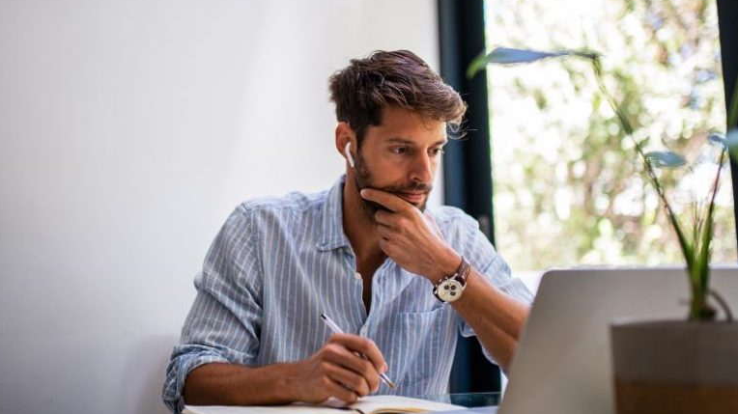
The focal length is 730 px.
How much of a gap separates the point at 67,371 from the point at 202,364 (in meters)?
0.50

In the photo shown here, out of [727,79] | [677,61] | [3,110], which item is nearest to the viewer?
[3,110]

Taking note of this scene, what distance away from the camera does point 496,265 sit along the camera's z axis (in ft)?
5.71

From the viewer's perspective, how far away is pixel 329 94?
6.99 ft

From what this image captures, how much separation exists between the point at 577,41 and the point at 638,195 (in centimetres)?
63

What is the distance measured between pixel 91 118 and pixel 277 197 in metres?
0.46

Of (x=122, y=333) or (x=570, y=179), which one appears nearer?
(x=122, y=333)

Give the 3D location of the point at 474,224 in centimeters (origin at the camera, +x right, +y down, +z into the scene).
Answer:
(27, 4, 184)

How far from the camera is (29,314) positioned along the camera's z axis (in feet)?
5.13

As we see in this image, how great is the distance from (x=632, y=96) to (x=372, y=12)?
0.95m

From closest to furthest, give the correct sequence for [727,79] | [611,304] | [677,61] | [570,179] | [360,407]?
1. [611,304]
2. [360,407]
3. [727,79]
4. [677,61]
5. [570,179]

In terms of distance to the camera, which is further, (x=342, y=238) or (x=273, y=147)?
(x=273, y=147)

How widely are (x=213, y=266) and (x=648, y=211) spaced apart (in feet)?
5.77

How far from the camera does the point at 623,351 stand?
0.58m

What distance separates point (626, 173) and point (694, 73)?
689 mm

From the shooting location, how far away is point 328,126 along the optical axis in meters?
2.18

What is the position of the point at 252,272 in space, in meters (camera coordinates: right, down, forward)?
(-0.24, 0.14, 1.52)

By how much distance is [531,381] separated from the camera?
2.40ft

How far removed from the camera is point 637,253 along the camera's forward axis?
2.69m

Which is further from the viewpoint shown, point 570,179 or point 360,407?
point 570,179

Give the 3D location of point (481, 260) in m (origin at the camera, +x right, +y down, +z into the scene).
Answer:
(0.27, 0.13, 1.74)

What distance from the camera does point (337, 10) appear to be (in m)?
2.25

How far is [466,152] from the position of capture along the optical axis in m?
2.54
